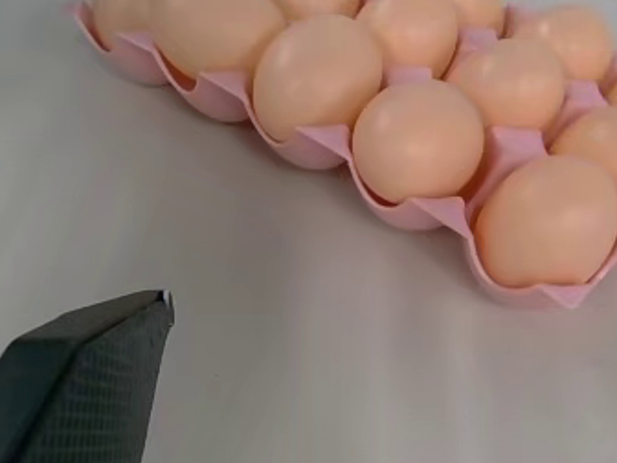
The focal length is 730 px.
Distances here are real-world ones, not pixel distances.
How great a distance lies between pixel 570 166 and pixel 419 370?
78 millimetres

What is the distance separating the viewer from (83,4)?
0.998 feet

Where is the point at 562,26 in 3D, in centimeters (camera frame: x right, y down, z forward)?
(10.0, -8.1, 27.8)

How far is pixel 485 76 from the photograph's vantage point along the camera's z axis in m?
0.24

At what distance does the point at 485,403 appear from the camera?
0.21 meters

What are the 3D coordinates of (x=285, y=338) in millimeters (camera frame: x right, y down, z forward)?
(-7, 33, 225)

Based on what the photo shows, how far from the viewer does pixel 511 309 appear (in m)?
0.24

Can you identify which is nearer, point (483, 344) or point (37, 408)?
point (37, 408)

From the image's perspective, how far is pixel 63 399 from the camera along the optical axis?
2.77 inches

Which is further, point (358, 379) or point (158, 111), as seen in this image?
point (158, 111)

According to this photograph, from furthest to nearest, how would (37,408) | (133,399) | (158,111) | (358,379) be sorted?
(158,111) > (358,379) > (133,399) > (37,408)

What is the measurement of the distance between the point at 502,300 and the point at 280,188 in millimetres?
93

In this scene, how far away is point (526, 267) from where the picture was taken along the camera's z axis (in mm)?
215

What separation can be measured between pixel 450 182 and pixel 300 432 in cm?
8.8

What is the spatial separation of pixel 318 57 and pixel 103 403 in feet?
0.60

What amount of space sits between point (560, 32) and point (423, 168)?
10.2 centimetres

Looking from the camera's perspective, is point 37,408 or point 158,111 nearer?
point 37,408

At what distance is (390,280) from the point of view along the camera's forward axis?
0.24 meters

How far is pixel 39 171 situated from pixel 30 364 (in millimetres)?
212

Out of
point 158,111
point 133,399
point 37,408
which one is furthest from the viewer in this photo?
point 158,111

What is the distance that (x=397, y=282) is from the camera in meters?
0.24

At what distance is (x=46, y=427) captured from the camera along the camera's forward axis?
0.07 metres

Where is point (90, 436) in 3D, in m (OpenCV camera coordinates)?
(-0.022, 0.021, 0.076)
